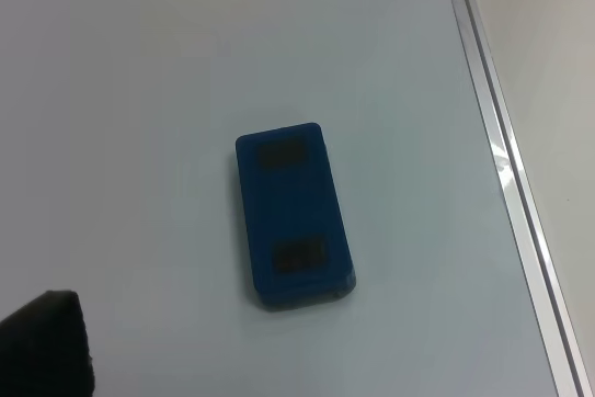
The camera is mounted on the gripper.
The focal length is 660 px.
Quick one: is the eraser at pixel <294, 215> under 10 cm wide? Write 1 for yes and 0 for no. 1
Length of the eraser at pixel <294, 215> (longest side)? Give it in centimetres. 11.3 cm
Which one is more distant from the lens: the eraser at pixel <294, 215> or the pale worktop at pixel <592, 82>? the pale worktop
